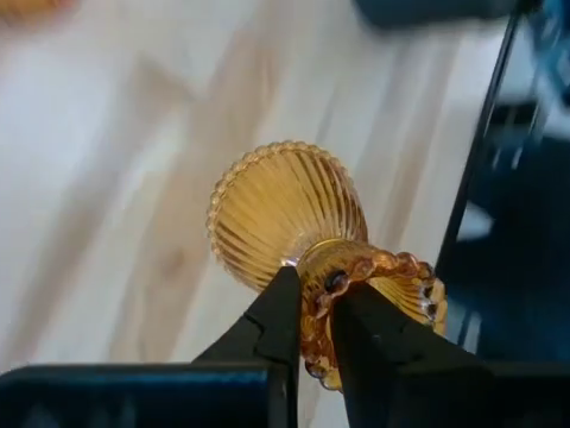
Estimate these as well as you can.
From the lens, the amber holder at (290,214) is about 130 millimetres away.
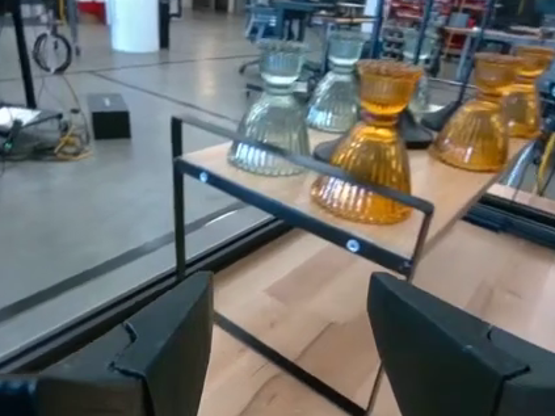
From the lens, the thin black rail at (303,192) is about 307 millimetres away.
